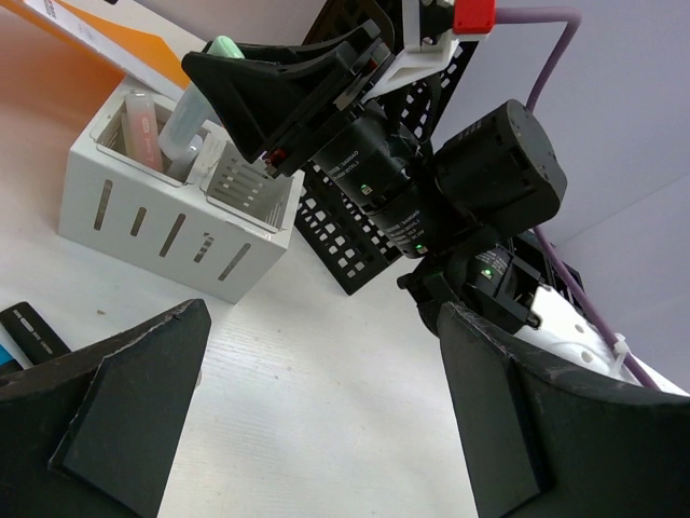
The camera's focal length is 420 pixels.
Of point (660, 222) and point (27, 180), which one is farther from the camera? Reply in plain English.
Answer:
Point (660, 222).
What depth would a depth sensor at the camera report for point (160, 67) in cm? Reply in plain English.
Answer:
It's roughly 57.5 centimetres from the lens.
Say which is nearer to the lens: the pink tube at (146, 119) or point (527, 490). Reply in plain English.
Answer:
Looks like point (527, 490).
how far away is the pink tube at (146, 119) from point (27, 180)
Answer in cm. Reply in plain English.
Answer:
Approximately 15.2 centimetres.
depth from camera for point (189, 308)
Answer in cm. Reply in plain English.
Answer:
Roughly 13.5 centimetres from the viewpoint.
